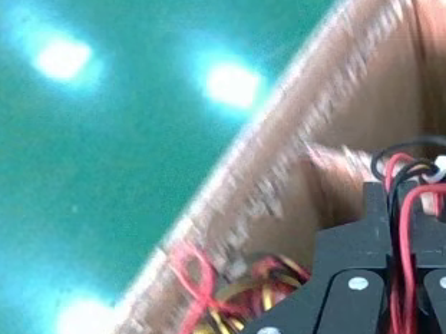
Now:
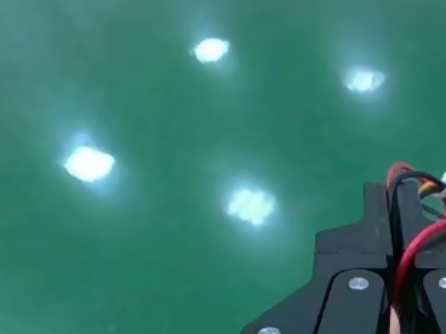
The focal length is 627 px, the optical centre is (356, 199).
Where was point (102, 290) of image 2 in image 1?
[68, 174]
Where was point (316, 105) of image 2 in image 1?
out of view
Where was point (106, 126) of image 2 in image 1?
[53, 1]
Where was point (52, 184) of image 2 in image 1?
[2, 68]
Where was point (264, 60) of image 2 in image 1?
out of view
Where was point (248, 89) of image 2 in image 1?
out of view
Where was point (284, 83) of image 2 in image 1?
out of view
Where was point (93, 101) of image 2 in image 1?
out of view
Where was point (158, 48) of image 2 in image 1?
out of view
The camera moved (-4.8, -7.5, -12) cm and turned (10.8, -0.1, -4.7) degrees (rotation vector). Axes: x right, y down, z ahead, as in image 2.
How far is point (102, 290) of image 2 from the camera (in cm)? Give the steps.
In image 1: (68, 174)
Lens distortion: small
Corrected for the turn = (68, 174) rotated by (-10.8, 0.1, 4.7) degrees = (66, 269)
Disparity in x = 66 − 102 = -36 px
Pixels from centre = 66 − 356 = -290 px
Depth = (focal length × move right − pixels from centre × move ahead) / disparity = (627 × (-4.8) − (-290) × (-12)) / (-36) = (-3009.6 − 3480) / (-36) = -6489.6 / (-36) = 180.3 cm
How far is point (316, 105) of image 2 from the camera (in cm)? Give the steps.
In image 1: out of view, so can't triangulate
Depth ≈ 221.2 cm
